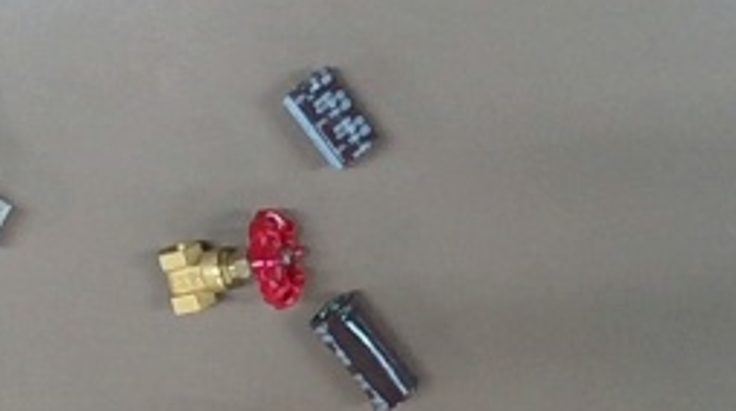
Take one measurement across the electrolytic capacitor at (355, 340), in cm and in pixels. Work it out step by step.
Real size ≈ 6.5 cm
Edges: (329, 303), (399, 402)
Size in the image = sqrt((399 - 329)^2 + (402 - 303)^2) = 121 px
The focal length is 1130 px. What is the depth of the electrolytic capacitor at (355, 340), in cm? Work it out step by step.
Depth = focal length * real size / size in the image = 1130 * 6.5 / 121 = 60.7 cm
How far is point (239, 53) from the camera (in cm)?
59.2
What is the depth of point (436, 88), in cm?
59.2
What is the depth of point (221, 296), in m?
0.618
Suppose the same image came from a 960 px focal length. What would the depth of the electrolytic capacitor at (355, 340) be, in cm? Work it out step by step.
Depth = focal length * real size / size in the image = 960 * 6.5 / 121 = 51.6 cm
